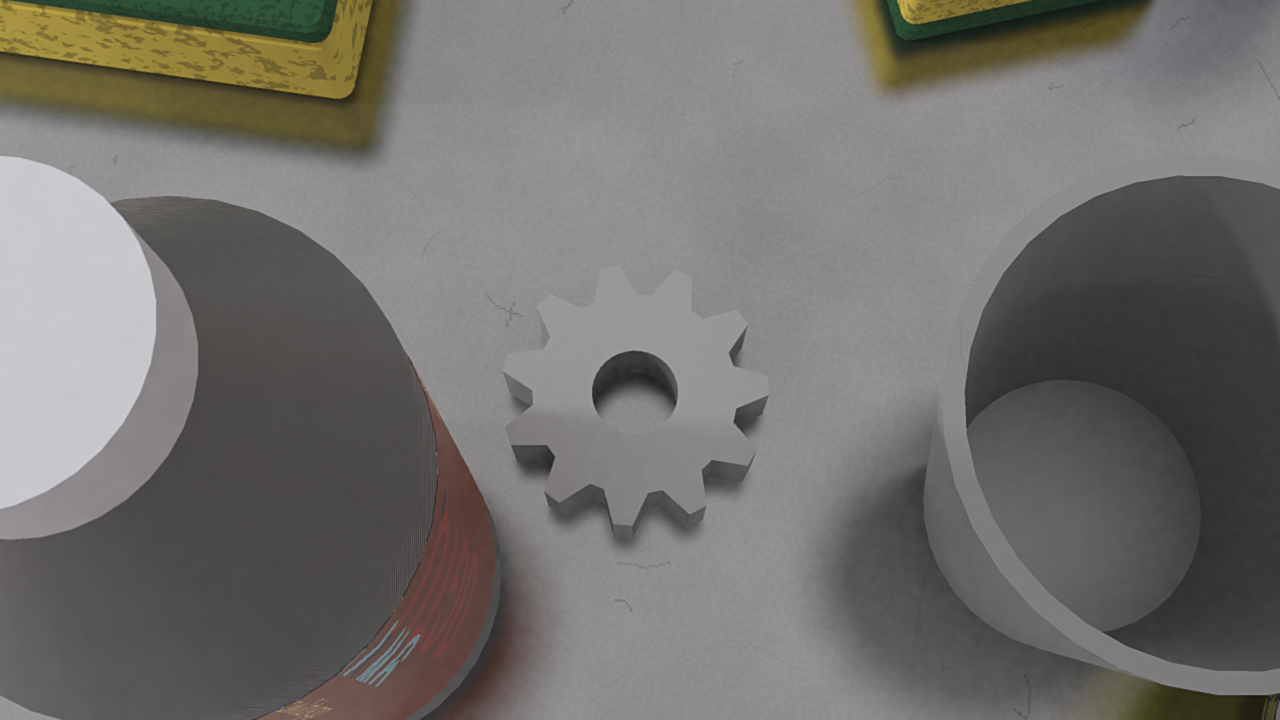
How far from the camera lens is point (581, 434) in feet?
0.919

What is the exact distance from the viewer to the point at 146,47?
0.300 m

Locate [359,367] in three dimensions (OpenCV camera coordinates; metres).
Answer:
(-0.030, 0.001, 0.172)

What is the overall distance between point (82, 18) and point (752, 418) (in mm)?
140

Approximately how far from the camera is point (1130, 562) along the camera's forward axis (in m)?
0.287

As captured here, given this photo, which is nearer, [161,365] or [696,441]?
[161,365]

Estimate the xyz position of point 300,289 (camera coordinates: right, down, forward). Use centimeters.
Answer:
(-3.6, -0.7, 17.1)

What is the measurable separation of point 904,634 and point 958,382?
3.28 inches

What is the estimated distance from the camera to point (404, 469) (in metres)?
0.176

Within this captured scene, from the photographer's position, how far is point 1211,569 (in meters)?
0.277

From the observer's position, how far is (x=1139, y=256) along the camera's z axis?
249mm

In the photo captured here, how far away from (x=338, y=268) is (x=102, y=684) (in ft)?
0.167

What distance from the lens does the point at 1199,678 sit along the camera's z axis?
20.8cm

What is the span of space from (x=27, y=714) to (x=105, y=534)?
15.6 cm

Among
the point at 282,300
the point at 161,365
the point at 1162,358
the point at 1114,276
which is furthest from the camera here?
the point at 1162,358

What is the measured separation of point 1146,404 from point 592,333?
101 mm

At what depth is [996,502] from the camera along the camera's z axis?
0.949 feet

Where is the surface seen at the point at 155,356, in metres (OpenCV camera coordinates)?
(-0.039, 0.000, 0.131)

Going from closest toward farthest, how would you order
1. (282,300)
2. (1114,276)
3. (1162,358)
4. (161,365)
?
1. (161,365)
2. (282,300)
3. (1114,276)
4. (1162,358)

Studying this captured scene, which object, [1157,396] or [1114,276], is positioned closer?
[1114,276]

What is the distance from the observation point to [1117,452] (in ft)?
0.957

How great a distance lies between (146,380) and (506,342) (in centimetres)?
17.1
